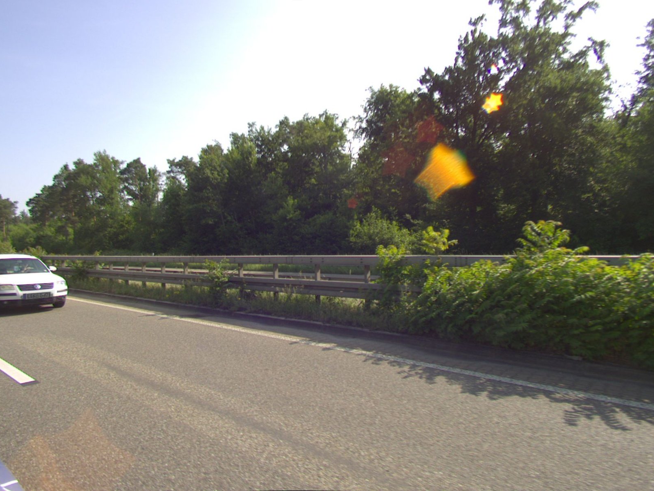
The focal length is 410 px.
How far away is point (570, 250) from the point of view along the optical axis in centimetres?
555

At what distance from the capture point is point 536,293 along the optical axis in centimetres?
553

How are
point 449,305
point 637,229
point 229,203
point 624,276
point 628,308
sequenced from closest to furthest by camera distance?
point 628,308 → point 624,276 → point 449,305 → point 637,229 → point 229,203

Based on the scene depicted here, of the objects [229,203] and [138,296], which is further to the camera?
[229,203]

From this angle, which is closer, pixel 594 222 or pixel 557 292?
pixel 557 292

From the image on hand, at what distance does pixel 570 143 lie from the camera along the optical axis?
2773 centimetres

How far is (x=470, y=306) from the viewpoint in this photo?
6112 mm

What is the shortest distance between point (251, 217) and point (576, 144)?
3700 cm

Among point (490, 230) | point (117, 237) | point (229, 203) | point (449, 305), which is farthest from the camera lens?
point (117, 237)

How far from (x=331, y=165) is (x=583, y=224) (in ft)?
91.8

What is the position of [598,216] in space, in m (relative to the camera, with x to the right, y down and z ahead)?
(17.50, -1.84, 27.69)

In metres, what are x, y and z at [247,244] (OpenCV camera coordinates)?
(-9.87, -0.13, 49.51)

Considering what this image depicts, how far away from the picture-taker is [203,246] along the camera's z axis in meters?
51.3

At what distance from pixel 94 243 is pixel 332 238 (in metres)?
54.5

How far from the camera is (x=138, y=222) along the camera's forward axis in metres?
66.4

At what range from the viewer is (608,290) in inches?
200

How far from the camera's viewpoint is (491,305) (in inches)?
226

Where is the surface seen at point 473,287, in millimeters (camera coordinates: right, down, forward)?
(2571, 713, 7394)

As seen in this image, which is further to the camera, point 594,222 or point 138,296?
point 594,222

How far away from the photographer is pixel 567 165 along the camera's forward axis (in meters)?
30.6

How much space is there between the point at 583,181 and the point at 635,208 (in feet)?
10.9

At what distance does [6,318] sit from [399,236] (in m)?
31.5

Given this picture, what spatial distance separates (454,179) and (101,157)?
68.7m
